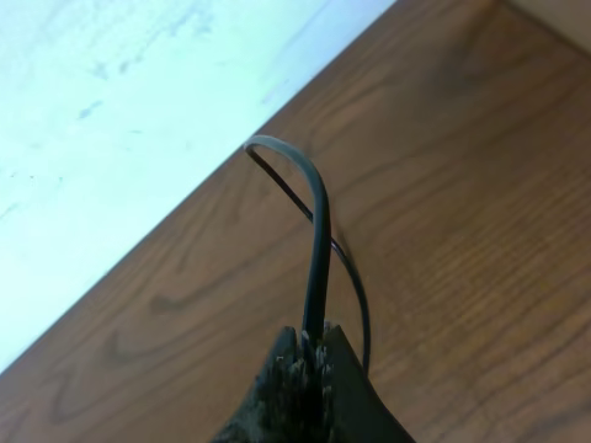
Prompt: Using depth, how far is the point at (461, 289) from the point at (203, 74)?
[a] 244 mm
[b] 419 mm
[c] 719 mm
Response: [a]

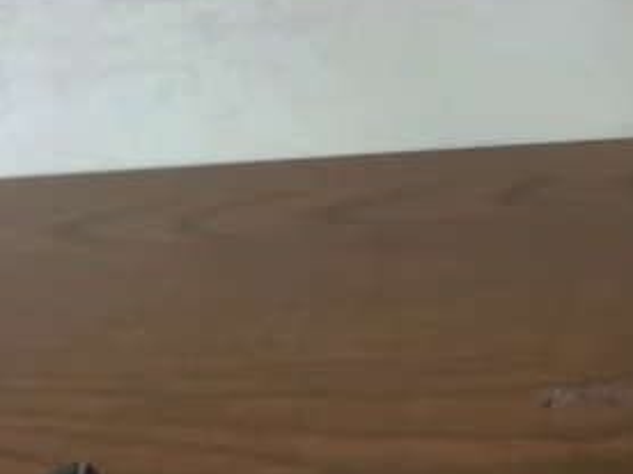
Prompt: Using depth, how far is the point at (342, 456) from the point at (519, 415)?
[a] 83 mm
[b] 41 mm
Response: [a]

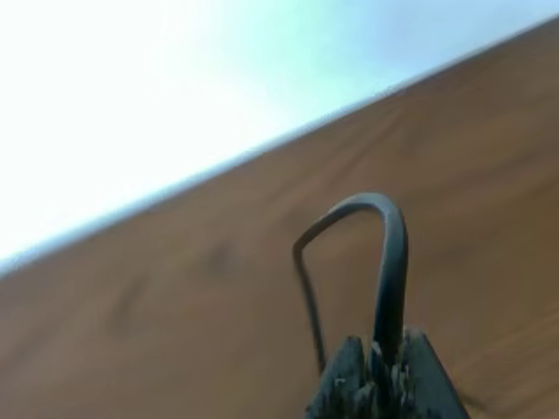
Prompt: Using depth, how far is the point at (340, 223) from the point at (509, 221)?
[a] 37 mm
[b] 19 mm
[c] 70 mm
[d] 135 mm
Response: [d]

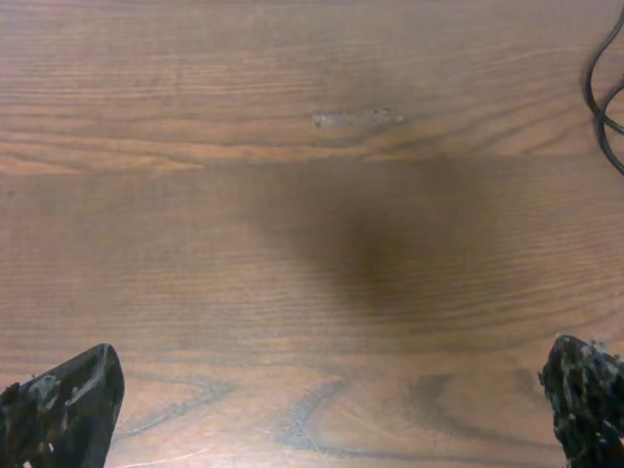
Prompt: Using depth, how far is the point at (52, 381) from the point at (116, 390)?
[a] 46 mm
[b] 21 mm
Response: [b]

